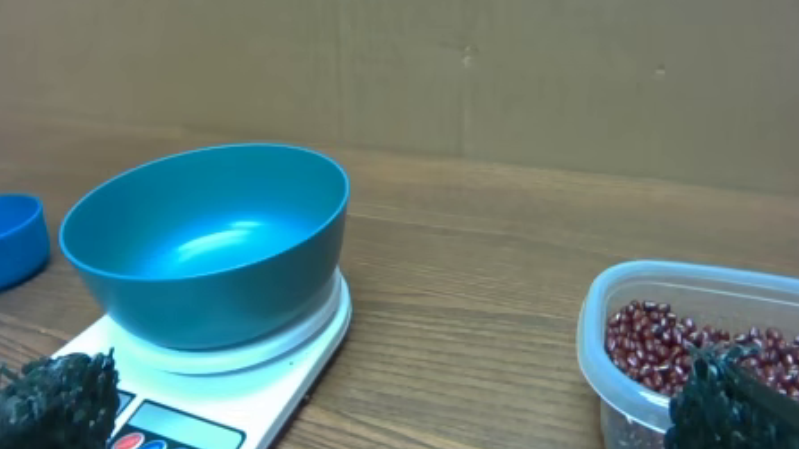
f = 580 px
distance camera to the bowl at (199, 240):
16.5 inches.
distance camera to the white square scale at (206, 401):
12.3 inches.
estimated width of the bowl at (199, 240):
5.3 inches.
